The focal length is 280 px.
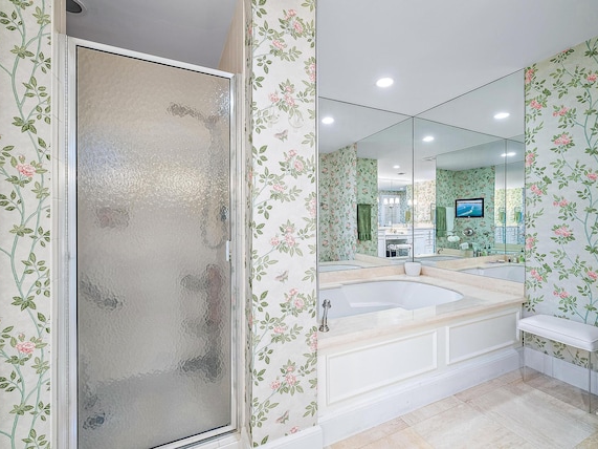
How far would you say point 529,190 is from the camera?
233 cm

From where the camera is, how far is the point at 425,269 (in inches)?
126

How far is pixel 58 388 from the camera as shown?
1.17 m

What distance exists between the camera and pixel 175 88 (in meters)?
1.42

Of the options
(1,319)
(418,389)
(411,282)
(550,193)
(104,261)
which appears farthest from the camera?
(411,282)

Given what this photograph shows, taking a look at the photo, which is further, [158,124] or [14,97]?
[158,124]

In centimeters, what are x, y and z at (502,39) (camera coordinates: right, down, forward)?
(139, -126, 190)

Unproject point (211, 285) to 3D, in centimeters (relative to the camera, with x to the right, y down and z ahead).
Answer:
(-46, 32, 150)

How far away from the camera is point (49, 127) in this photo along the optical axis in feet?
3.59

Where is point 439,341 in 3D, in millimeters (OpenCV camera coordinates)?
(975, 809, 1944)

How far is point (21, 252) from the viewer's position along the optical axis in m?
1.05

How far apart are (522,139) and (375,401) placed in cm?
245

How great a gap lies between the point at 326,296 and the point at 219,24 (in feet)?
7.41

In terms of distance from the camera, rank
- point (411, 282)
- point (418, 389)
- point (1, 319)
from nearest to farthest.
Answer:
point (1, 319) → point (418, 389) → point (411, 282)

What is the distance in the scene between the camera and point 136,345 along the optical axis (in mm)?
1344

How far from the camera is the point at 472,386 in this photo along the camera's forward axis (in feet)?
6.78

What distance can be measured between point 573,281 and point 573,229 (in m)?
0.39

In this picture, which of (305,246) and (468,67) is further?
(468,67)

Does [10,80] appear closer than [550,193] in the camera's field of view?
Yes

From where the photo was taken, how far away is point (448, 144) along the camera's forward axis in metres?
3.16

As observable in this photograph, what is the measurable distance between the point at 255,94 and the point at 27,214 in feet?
3.33

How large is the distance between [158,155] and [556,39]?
8.82ft

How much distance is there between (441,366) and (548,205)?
1524 millimetres
